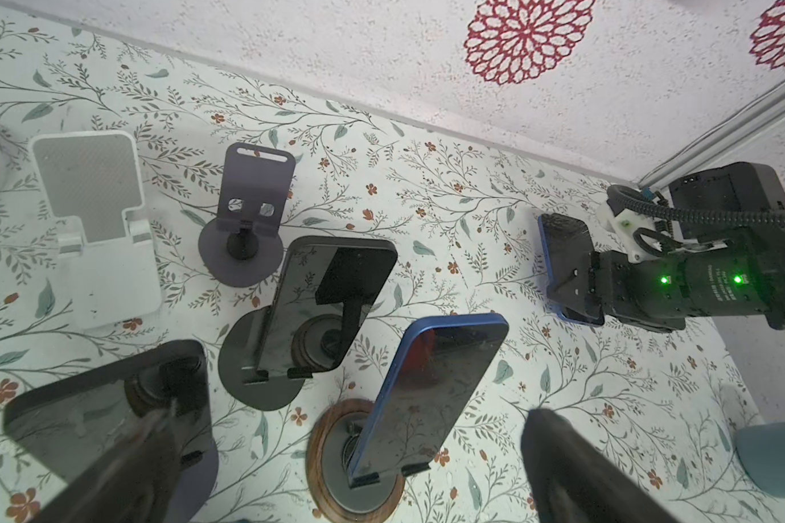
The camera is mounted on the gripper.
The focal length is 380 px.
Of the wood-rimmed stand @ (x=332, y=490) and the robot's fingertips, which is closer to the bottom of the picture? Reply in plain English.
The wood-rimmed stand @ (x=332, y=490) is closer to the bottom edge than the robot's fingertips.
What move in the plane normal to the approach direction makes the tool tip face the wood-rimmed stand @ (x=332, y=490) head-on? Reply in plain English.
Slide 2.3 cm to the left and 23.8 cm down.
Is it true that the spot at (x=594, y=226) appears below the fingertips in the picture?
No.
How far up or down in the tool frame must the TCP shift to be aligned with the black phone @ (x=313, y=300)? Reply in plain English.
For the arm to point straight at the black phone @ (x=313, y=300), its up/down shift in the tool frame is 7.2 cm down.
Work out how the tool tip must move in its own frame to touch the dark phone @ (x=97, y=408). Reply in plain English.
In the end effector's frame, the offset from the fingertips to the dark phone @ (x=97, y=408) is 10.1 cm to the left, 4.0 cm down and 3.7 cm forward.
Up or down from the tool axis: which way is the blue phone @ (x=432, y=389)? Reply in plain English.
To aim directly at the blue phone @ (x=432, y=389), the end effector must shift, in its own frame, down.
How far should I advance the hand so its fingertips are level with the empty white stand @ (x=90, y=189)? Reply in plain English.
20.3 cm forward.
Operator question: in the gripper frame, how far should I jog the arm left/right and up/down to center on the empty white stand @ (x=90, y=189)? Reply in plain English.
Aligning the claw with the empty white stand @ (x=90, y=189) in the gripper frame takes 20.3 cm to the left and 2.7 cm down.
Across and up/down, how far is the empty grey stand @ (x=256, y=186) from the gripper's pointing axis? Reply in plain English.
Aligning the claw with the empty grey stand @ (x=256, y=186) in the tool frame takes 9.1 cm to the left and 4.3 cm down.
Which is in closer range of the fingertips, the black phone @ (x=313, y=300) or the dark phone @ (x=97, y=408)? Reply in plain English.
The closer one is the dark phone.
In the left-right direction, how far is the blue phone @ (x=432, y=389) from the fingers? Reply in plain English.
Around 4.4 cm to the right.
